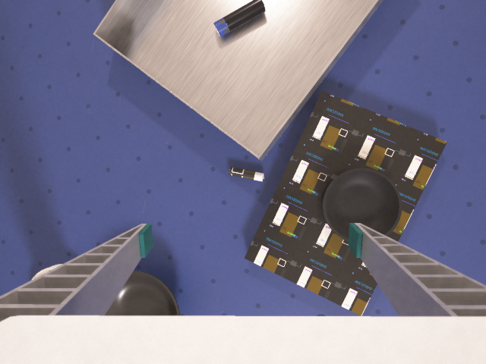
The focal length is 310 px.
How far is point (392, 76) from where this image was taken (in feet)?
1.245

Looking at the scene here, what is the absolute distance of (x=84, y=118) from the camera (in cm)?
43.3

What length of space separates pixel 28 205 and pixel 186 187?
0.235m

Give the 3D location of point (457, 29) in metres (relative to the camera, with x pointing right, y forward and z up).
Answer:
(0.255, 0.370, 0.182)

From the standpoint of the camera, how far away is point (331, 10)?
386mm

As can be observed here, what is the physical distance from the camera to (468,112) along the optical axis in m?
0.368

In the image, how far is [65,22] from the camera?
1.433 feet

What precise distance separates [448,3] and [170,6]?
0.344m

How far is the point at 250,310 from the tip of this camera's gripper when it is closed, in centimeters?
27.1

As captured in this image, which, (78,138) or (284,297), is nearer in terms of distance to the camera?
(284,297)

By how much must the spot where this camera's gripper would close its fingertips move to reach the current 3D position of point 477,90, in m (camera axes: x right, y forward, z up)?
(0.273, 0.198, 0.137)

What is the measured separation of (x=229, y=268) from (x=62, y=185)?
0.858 feet

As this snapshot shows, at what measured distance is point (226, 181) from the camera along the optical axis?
1.335ft

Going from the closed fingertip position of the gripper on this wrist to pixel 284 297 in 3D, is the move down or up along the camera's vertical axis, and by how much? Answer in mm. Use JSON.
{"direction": "down", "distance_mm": 118}

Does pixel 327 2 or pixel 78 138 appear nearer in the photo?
pixel 327 2

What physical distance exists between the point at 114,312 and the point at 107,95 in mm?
294

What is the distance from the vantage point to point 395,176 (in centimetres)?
36.1

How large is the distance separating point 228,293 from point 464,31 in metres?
0.432

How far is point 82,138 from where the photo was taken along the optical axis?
433mm

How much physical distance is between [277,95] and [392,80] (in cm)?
14.1

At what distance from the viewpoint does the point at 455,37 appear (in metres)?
0.370

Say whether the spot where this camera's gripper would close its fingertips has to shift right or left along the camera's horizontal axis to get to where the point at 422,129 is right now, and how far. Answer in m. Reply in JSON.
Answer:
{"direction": "right", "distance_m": 0.213}

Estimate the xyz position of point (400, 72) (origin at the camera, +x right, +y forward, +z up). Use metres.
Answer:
(0.192, 0.378, 0.134)

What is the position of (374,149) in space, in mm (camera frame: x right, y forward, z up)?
(153, 364, 39)
